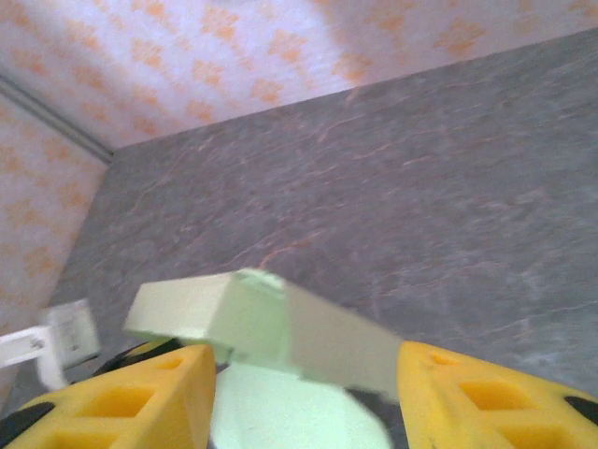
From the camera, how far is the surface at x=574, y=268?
0.321 m
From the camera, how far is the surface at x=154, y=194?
0.657 m
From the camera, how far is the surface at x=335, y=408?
0.261 m
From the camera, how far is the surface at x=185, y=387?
0.072 m
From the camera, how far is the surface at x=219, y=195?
0.576 m
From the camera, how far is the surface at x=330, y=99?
0.560 m
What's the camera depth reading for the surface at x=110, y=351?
0.530 m
